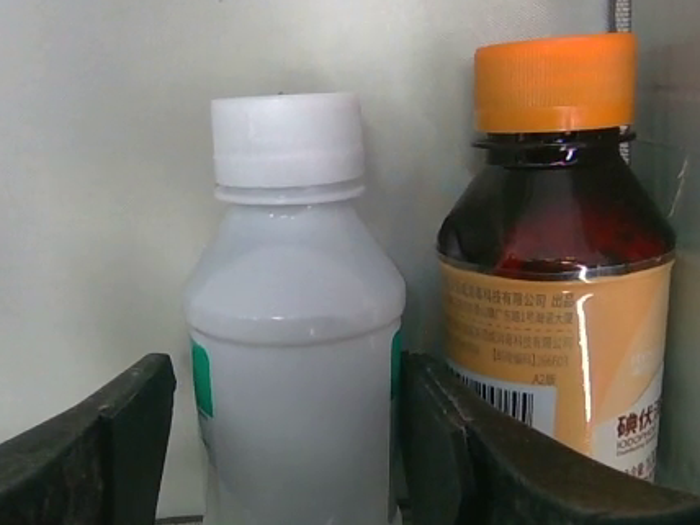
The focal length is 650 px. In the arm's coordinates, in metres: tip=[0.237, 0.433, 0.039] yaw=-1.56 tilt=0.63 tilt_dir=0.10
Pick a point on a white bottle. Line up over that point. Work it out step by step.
White bottle: pixel (295, 303)
Going straight down, the gripper lands at: (284, 364)
Offset right in the image ≈ 0.004 m
Offset up in the image ≈ 0.023 m
Image right, in the arm's axes = (cos(yaw), sin(yaw)) = (cos(-1.56), sin(-1.56)) = (0.011, -1.000)
Image up, in the arm's axes = (-sin(yaw), cos(yaw)) = (1.000, 0.011)
Move = offset right × image right + offset up × image up = 0.004 × (0.011, -1.000) + 0.023 × (1.000, 0.011) = (0.023, -0.004) m
New position = tip + move = (0.237, 0.433) + (0.023, -0.004) = (0.260, 0.429) m
Distance to move = √(0.023² + (-0.004)²) = 0.023 m
Lined up to begin with (within 0.02 m)? 0.023 ≥ 0.02, so no
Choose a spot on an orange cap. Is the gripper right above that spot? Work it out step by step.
Orange cap: pixel (545, 85)
Going straight down, the gripper lands at: (284, 364)
Offset right in the image ≈ 0.048 m
Offset up in the image ≈ 0.060 m
Image right, in the arm's axes = (cos(yaw), sin(yaw)) = (cos(-1.56), sin(-1.56)) = (0.011, -1.000)
Image up, in the arm's axes = (-sin(yaw), cos(yaw)) = (1.000, 0.011)
Move = offset right × image right + offset up × image up = 0.048 × (0.011, -1.000) + 0.060 × (1.000, 0.011) = (0.061, -0.047) m
New position = tip + move = (0.237, 0.433) + (0.061, -0.047) = (0.298, 0.386) m
Distance to move = √(0.061² + (-0.047)²) = 0.077 m
Lined up (within 0.02 m)? 0.077 ≥ 0.02, so no
